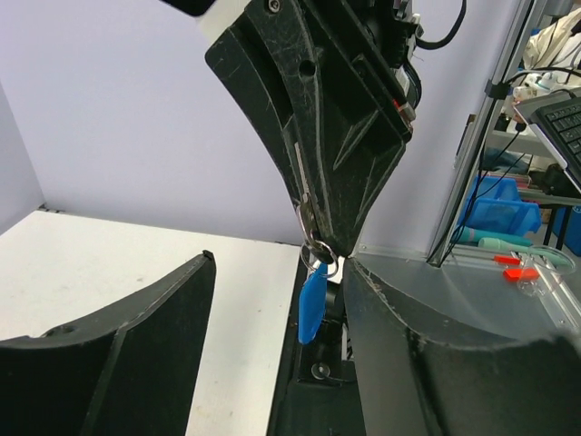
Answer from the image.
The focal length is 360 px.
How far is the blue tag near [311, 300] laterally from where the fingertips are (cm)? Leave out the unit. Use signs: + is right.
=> +1.5
